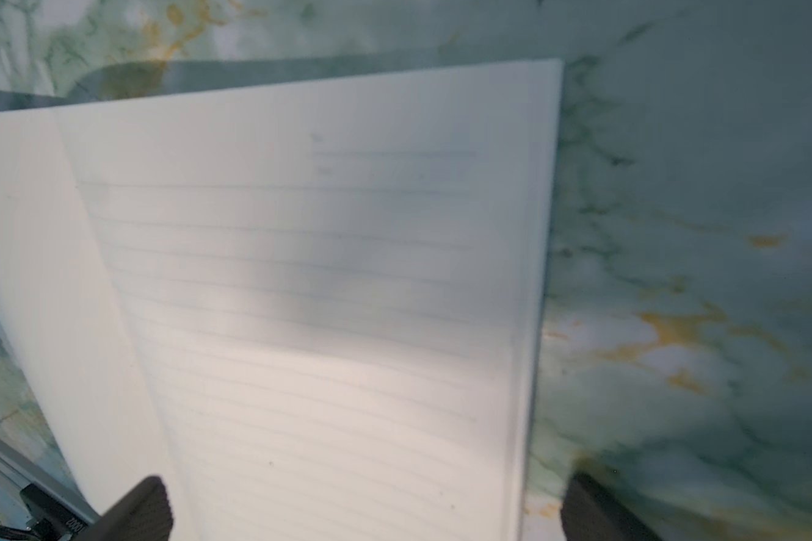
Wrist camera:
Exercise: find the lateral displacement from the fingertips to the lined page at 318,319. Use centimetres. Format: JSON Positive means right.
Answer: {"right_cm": -0.9}
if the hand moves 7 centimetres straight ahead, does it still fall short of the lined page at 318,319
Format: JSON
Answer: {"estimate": false}
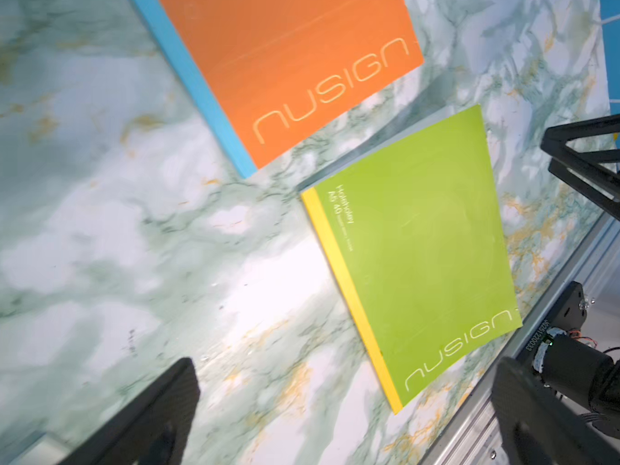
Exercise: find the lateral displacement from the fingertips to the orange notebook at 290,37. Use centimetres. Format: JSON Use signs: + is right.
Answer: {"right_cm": -2.9}
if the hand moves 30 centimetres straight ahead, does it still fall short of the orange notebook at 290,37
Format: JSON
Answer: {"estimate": false}
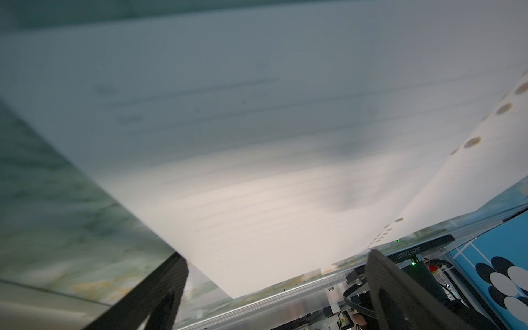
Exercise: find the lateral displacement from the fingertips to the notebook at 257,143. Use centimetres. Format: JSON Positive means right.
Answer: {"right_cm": -0.5}
